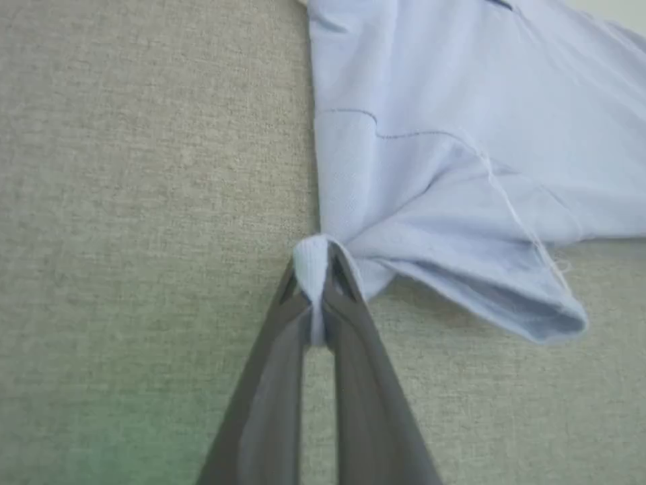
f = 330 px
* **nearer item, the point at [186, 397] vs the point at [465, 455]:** point at [186, 397]
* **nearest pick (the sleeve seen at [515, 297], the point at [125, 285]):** point at [125, 285]
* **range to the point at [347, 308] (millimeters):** 81
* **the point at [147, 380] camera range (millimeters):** 100
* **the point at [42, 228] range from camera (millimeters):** 99
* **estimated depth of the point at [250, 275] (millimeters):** 118
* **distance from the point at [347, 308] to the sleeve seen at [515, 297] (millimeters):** 90
